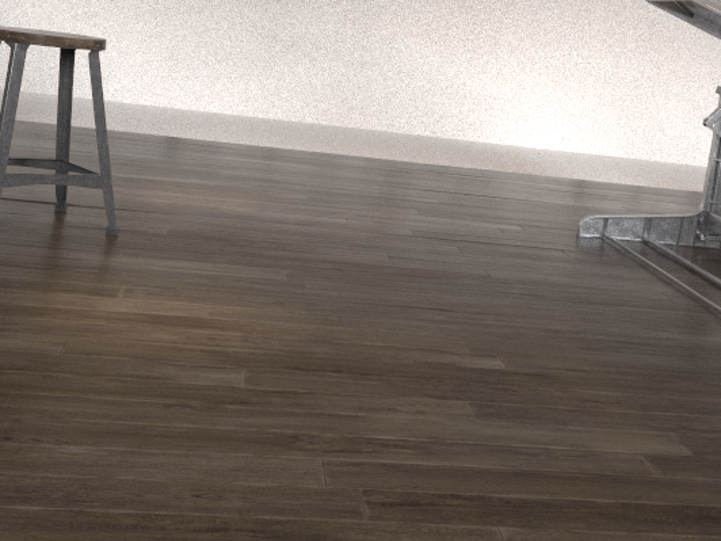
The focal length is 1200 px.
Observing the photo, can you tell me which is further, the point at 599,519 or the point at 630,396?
the point at 630,396

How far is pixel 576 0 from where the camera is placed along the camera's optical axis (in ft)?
24.0

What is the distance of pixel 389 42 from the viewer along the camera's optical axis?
23.9ft

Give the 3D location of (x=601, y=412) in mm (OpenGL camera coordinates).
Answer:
(444, -263, -2226)

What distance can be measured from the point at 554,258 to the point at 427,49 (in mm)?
3821

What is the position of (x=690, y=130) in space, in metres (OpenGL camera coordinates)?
(2.13, 0.89, -7.55)

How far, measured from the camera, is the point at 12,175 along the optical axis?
3.18m

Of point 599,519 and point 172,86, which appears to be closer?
point 599,519

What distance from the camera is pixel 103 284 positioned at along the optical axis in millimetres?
2790

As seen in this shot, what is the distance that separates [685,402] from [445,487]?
0.75 metres

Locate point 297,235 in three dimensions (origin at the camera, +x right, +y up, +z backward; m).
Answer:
(-0.19, 0.11, -3.62)

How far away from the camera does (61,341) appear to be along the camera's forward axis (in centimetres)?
232

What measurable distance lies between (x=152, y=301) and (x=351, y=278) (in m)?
0.62

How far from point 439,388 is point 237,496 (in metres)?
0.66

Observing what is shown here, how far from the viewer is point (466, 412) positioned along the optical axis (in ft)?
7.06

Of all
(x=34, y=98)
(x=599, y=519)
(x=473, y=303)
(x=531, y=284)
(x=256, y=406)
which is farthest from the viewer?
(x=34, y=98)

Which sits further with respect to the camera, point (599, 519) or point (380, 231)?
point (380, 231)

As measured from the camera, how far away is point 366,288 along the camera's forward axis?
3.03 meters

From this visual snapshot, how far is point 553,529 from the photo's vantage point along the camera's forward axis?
1.68 meters

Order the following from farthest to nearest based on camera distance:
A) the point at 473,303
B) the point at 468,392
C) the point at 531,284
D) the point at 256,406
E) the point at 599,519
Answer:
the point at 531,284 > the point at 473,303 > the point at 468,392 > the point at 256,406 > the point at 599,519

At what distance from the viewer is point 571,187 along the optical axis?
5.59 meters

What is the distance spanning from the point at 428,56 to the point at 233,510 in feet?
19.4

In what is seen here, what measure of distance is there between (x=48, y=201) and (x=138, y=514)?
2.26 m
